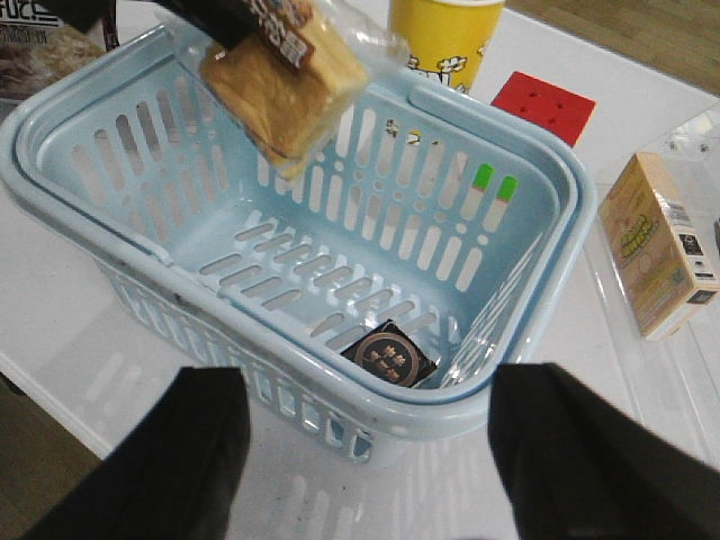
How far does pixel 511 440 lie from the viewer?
3.83 inches

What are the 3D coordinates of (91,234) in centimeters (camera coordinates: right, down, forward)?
(-13.1, -1.1, 27.5)

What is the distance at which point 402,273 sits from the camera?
495mm

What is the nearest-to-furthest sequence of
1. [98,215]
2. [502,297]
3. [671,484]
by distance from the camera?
[671,484] → [98,215] → [502,297]

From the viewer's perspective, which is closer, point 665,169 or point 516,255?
point 516,255

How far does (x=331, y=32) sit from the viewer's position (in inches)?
11.55

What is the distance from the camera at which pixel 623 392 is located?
0.464 m

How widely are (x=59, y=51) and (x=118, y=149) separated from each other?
9.65 inches

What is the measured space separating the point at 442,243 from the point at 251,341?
23.0 centimetres

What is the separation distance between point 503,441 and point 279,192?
1.438ft

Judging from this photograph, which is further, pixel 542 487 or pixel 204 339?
pixel 204 339

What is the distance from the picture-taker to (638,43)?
2.399m

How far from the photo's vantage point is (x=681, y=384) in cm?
47.4

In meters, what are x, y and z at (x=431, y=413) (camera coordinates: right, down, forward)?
(0.032, 0.067, 0.237)

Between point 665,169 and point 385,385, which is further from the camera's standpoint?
point 665,169

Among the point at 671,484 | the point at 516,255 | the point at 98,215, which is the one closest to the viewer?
the point at 671,484

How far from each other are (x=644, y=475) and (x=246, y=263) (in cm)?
44.1

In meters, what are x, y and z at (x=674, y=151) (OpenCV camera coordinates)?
(0.299, -0.099, 0.525)

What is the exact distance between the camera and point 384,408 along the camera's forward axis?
0.777ft

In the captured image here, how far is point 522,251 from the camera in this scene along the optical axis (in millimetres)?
385

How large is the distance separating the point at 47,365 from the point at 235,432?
15.51 inches

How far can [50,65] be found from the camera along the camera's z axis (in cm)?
55.5

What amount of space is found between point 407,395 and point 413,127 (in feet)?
0.710
